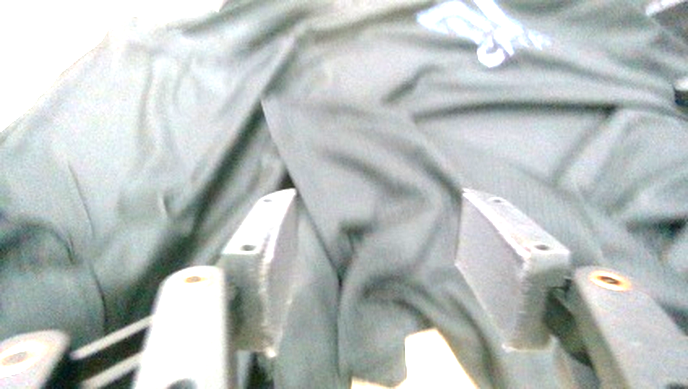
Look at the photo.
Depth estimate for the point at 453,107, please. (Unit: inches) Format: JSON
{"value_in": 8.8}

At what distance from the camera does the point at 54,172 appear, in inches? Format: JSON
{"value_in": 7.3}

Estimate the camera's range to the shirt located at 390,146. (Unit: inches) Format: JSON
{"value_in": 7.5}

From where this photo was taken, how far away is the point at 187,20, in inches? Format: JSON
{"value_in": 10.1}

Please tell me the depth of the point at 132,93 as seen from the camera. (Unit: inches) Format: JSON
{"value_in": 8.5}

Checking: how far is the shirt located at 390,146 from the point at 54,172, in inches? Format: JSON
{"value_in": 7.0}

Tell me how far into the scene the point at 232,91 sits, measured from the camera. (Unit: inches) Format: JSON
{"value_in": 8.6}

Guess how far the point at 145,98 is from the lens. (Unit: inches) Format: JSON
{"value_in": 8.4}

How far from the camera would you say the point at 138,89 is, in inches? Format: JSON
{"value_in": 8.5}

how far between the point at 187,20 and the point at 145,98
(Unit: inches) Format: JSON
{"value_in": 3.3}

